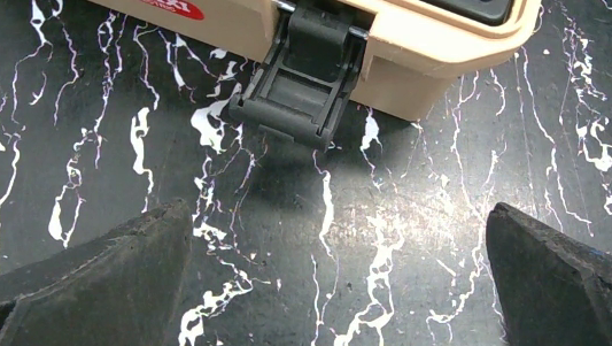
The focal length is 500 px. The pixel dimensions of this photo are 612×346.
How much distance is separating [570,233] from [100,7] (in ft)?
1.370

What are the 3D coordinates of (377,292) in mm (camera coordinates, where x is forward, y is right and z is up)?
(363, 53, -87)

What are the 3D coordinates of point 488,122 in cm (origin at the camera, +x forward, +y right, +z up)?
(38.9, 14.8, 4.1)

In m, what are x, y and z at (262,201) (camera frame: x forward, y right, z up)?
(0.378, -0.032, -0.021)

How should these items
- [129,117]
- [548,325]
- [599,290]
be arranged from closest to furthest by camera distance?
1. [599,290]
2. [548,325]
3. [129,117]

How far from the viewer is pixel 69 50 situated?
0.407 metres

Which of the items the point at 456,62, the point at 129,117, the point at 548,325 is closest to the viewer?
the point at 548,325

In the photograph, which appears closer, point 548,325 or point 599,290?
point 599,290

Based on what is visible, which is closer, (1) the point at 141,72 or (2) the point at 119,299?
(2) the point at 119,299

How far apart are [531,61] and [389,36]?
0.783 feet

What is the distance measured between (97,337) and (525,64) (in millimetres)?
395

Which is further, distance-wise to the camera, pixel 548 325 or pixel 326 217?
pixel 326 217

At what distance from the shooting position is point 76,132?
1.285ft

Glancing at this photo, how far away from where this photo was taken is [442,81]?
291 mm

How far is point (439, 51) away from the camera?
0.216m

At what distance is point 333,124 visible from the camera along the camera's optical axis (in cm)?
24.2

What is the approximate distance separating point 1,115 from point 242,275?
22.3 centimetres

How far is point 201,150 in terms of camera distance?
388 millimetres

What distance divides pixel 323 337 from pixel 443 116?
0.192 metres

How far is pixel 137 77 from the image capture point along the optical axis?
401mm

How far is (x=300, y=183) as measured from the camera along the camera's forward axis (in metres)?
0.381

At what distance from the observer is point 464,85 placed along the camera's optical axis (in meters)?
0.396

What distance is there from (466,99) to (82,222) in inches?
12.19
